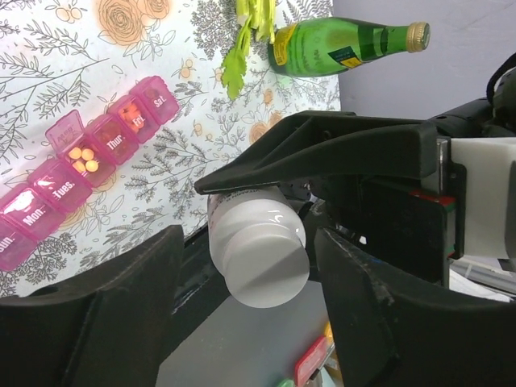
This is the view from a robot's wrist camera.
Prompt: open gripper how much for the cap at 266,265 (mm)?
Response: 38 mm

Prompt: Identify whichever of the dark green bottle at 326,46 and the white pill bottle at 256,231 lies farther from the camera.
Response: the dark green bottle

